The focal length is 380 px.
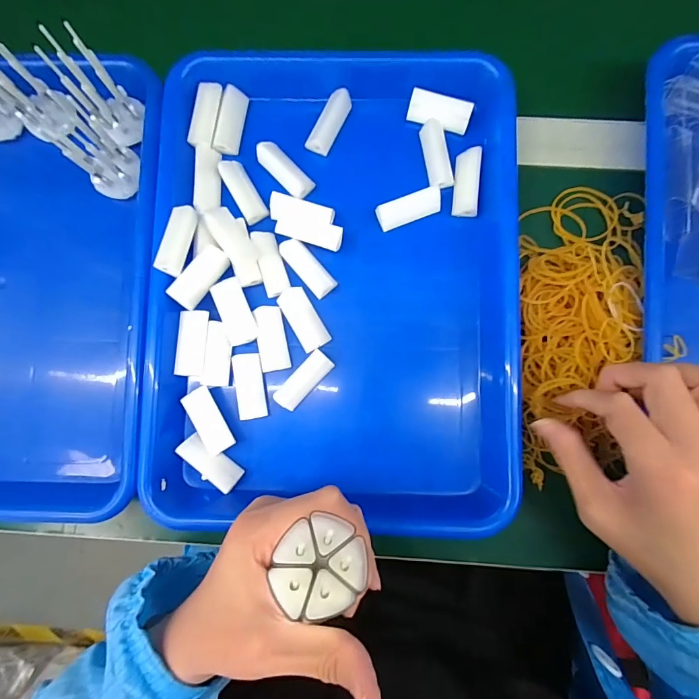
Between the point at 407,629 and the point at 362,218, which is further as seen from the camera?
the point at 362,218

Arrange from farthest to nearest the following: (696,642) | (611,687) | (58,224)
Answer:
(58,224) > (611,687) > (696,642)

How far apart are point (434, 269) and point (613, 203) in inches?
5.80

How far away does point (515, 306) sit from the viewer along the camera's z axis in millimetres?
256

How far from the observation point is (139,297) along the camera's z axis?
262mm

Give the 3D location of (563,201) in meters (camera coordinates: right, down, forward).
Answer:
(0.164, -0.114, 0.293)

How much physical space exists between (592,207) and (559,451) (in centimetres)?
19.0

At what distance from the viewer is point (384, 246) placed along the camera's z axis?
28.7 cm

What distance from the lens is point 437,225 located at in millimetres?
287

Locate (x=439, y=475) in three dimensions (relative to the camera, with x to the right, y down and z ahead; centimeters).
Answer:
(6.5, 9.0, 27.5)

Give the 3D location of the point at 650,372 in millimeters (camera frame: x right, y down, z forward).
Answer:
(169, 13, 215)

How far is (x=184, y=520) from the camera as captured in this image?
0.853ft

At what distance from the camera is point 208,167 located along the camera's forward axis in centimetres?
28.2

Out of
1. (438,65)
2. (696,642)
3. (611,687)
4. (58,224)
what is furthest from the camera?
(58,224)

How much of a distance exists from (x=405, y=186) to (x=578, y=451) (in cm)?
21.5

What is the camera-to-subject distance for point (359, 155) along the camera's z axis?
0.957 feet

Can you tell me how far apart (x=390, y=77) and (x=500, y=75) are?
3.08 inches

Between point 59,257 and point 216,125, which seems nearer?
point 216,125

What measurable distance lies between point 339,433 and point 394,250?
0.14 m

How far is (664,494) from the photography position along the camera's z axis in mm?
193

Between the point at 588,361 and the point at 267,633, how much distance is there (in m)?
0.24

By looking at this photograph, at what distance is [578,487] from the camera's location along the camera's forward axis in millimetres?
229

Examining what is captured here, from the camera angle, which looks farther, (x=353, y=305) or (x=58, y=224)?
(x=58, y=224)
